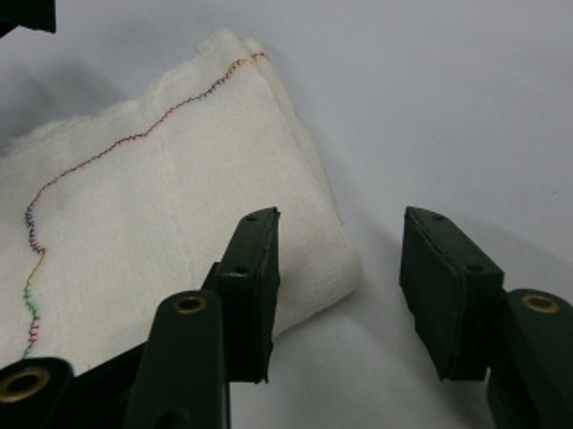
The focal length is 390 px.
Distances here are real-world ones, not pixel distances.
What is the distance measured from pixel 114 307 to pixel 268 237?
0.072 m

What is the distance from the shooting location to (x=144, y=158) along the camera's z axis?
0.567 ft

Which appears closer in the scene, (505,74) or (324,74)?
(505,74)

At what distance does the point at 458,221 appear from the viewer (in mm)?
118

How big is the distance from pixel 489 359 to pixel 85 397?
0.067 m

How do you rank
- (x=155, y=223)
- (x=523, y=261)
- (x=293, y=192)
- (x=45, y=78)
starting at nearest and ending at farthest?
(x=523, y=261) < (x=293, y=192) < (x=155, y=223) < (x=45, y=78)

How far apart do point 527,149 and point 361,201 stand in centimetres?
5.6

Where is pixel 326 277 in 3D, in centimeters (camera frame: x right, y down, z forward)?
(1.2, 1.9, 11.8)

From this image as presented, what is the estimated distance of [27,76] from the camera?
0.261 m

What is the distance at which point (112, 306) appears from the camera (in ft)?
0.423

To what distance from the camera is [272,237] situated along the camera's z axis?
8.6 cm

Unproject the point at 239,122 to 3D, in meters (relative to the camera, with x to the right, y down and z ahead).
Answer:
(-0.019, -0.038, 0.161)

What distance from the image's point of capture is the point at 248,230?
0.088 metres

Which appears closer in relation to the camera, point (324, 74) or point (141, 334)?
point (141, 334)

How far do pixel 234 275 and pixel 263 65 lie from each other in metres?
0.130

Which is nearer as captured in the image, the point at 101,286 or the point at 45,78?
the point at 101,286

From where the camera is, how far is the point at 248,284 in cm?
7.0

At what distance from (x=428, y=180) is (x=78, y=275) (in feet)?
0.441

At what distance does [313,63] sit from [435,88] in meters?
0.058

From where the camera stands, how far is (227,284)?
0.071 m

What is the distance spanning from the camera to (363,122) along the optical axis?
15.1 cm

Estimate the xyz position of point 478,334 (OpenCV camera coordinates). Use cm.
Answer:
(3.4, 2.1, 6.6)

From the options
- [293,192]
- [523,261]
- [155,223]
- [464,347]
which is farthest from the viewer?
[155,223]
